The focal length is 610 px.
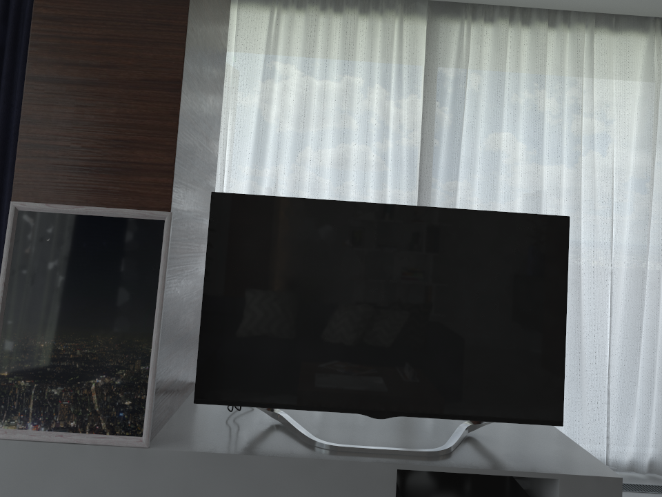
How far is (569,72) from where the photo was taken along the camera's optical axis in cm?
345

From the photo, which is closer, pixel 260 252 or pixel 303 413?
pixel 260 252

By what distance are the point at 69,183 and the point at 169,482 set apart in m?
0.95

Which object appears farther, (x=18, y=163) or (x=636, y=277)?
(x=636, y=277)

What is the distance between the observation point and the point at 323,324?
2073 millimetres

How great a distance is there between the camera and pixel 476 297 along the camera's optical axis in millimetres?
2087

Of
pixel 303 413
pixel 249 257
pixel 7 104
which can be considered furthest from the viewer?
pixel 7 104

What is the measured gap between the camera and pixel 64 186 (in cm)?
190

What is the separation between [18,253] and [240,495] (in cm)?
99

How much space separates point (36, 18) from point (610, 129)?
2.97m

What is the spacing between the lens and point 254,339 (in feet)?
6.78

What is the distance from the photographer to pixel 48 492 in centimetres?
185

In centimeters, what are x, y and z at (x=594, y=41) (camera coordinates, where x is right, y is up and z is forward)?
(153, 120, 345)

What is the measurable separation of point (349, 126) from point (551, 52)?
1.27 m

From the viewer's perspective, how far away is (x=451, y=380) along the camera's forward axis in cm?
208

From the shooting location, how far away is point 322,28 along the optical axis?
3.45m

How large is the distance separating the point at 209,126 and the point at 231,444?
48.1 inches

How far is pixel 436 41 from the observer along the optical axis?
11.2ft

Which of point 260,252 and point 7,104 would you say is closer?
point 260,252

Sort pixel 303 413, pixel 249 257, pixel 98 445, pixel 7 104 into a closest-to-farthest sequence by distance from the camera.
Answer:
pixel 98 445
pixel 249 257
pixel 303 413
pixel 7 104

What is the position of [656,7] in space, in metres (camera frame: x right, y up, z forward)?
(1.78, 1.31, 3.23)

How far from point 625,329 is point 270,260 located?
2357 millimetres

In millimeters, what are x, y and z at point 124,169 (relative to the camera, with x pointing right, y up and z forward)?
(-651, 249, 1903)
